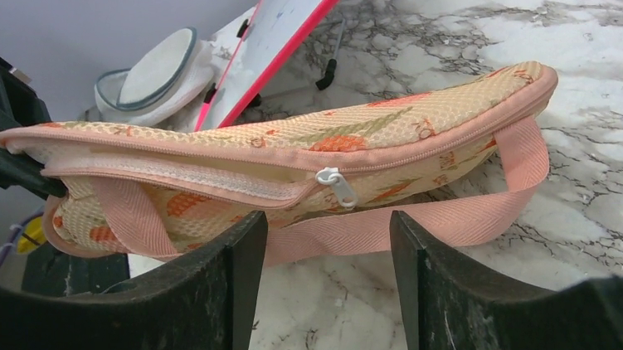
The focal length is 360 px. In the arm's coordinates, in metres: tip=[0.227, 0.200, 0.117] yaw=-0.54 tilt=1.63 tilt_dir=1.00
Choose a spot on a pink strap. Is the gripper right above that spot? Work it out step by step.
Pink strap: pixel (453, 219)
Going straight down, the gripper lands at: (394, 313)
Offset right in the picture ≈ 0.049 m
Offset up in the picture ≈ 0.010 m
Picture right, in the arm's axes = (cos(yaw), sin(yaw)) = (cos(-0.54), sin(-0.54)) = (0.858, -0.514)
Picture up, in the arm's axes = (-sin(yaw), cos(yaw)) = (0.514, 0.858)
Move = offset right × picture right + offset up × picture up = 0.049 × (0.858, -0.514) + 0.010 × (0.514, 0.858) = (0.047, -0.017) m
Goal = tip + move = (0.227, 0.200) + (0.047, -0.017) = (0.274, 0.183) m
Distance to move = √(0.047² + (-0.017)²) = 0.050 m
Lined up (within 0.02 m)? 0.050 ≥ 0.02, so no
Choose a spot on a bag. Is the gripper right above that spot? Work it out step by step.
Bag: pixel (320, 132)
Going straight down, the gripper lands at: (394, 313)
Offset right in the picture ≈ 0.005 m (as if seen from straight overhead; perspective puts the point's pixel left of the landing spot)
Offset up in the picture ≈ 0.030 m
Picture right, in the arm's axes = (cos(yaw), sin(yaw)) = (cos(-0.54), sin(-0.54)) = (0.858, -0.514)
Picture up, in the arm's axes = (-sin(yaw), cos(yaw)) = (0.514, 0.858)
Move = offset right × picture right + offset up × picture up = 0.005 × (0.858, -0.514) + 0.030 × (0.514, 0.858) = (0.020, 0.023) m
Goal = tip + move = (0.227, 0.200) + (0.020, 0.023) = (0.247, 0.223) m
Distance to move = √(0.020² + 0.023²) = 0.030 m
Lined up (within 0.02 m)? 0.030 ≥ 0.02, so no
